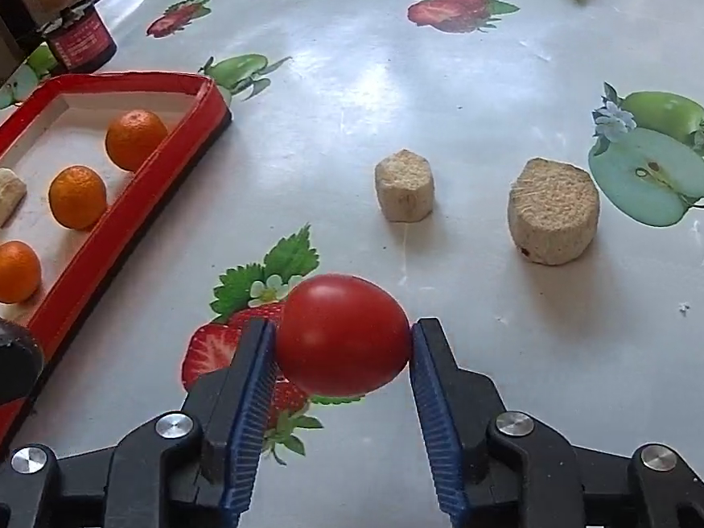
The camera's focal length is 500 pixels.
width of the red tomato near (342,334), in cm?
~3.2cm
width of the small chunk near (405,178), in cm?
~2.3cm
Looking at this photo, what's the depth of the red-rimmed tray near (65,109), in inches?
~14.4in
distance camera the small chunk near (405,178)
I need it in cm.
~19.5cm
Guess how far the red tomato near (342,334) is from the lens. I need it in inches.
~4.3in
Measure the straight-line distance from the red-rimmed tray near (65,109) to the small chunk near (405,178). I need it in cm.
~31.7cm
